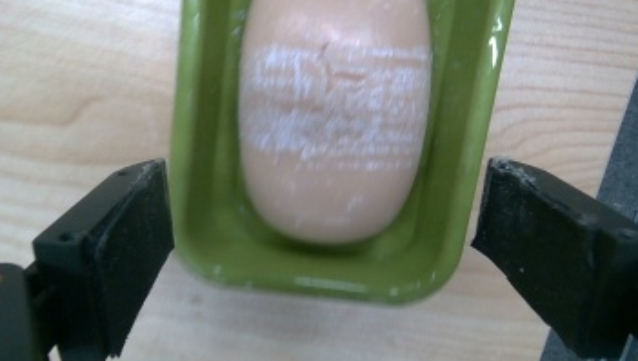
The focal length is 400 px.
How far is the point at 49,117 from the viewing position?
146mm

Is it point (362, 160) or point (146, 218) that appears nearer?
point (146, 218)

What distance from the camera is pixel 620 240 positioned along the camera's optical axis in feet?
0.215

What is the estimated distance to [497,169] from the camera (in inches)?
3.83

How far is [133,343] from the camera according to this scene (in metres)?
0.166

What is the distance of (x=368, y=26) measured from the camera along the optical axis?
10.7 centimetres

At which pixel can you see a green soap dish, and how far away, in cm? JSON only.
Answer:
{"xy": [208, 224], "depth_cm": 12.6}

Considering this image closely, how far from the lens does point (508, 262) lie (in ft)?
0.299

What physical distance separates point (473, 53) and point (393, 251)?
66 mm

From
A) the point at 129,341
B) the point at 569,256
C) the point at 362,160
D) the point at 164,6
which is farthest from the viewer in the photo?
the point at 129,341

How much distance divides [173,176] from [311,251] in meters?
0.050

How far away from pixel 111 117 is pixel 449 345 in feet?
0.542

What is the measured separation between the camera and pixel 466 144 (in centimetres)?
11.0

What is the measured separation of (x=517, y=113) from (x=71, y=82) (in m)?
0.170

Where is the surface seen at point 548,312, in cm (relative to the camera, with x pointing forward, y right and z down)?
(8.0, 4.5, 2.6)

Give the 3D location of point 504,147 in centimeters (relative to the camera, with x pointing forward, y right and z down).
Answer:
(15.5, 7.1, -1.3)

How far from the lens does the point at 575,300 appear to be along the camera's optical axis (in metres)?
0.073

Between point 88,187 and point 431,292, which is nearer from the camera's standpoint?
point 431,292
